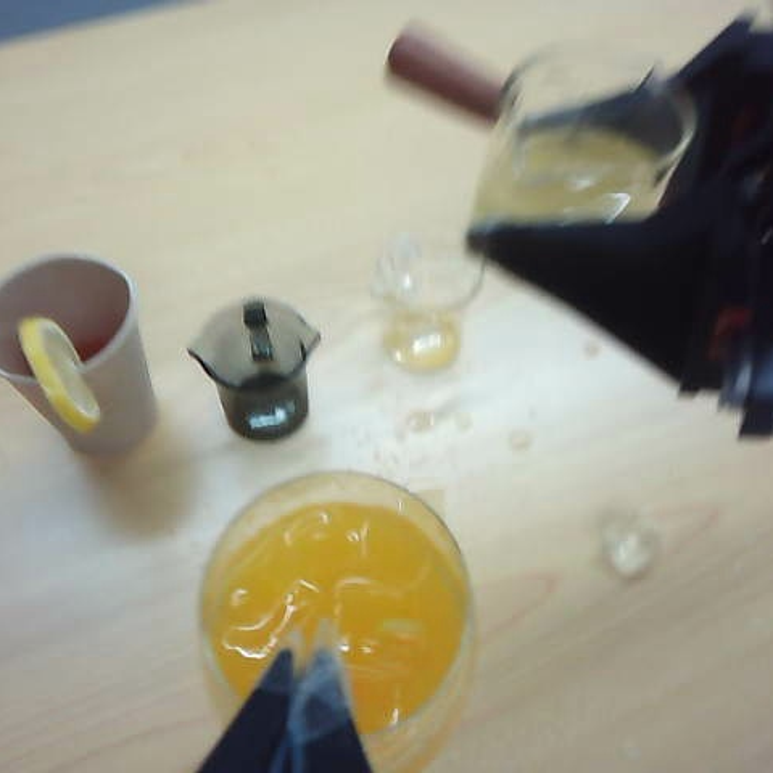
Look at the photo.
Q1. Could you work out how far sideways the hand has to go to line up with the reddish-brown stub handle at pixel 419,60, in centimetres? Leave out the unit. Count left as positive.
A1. -2.3

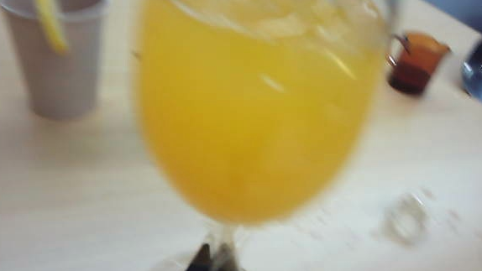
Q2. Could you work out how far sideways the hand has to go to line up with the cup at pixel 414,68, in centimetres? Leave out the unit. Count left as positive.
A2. -20.5

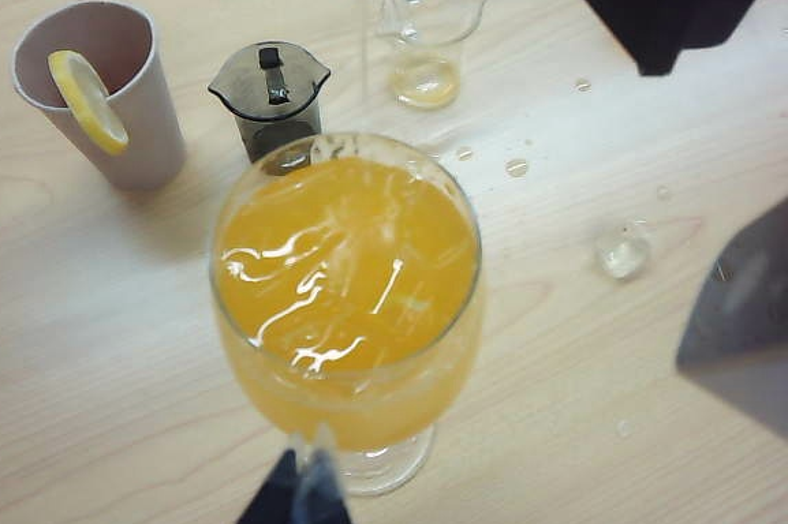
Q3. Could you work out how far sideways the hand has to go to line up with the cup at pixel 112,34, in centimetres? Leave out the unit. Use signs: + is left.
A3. 13.4

